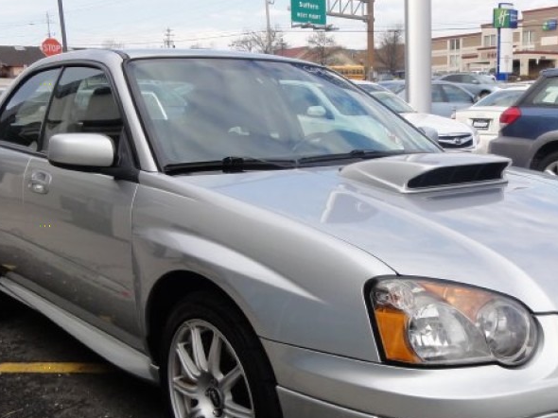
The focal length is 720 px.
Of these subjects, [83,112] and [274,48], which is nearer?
[83,112]

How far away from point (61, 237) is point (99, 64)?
84 cm

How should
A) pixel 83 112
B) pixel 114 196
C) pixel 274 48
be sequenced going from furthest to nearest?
pixel 274 48 > pixel 83 112 > pixel 114 196

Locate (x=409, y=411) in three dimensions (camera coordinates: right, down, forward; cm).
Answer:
(35, 55, 191)

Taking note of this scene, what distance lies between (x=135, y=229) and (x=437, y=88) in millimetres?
16218

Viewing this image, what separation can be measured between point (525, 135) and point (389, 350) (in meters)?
6.71

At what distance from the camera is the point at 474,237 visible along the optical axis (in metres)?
2.25

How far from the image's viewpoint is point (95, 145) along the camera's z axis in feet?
9.64

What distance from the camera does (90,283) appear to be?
10.9 feet

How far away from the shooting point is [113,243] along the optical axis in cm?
306

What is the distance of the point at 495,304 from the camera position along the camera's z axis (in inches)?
78.6

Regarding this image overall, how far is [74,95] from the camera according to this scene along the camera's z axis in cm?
376

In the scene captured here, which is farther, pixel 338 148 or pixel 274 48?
pixel 274 48

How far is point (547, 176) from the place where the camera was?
3.32m

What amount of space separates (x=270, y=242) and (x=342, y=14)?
141 ft

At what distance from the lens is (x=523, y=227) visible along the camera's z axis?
2390 mm

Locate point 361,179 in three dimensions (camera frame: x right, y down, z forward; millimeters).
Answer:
(324, -115, 2808)

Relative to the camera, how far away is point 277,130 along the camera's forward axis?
3.31 m

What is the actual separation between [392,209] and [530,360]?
729mm

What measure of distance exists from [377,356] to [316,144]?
151 centimetres

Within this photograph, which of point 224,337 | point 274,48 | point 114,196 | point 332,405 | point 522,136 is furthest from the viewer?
point 274,48

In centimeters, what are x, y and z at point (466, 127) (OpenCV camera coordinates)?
(238, -104, 908)

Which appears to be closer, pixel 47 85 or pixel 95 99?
pixel 95 99
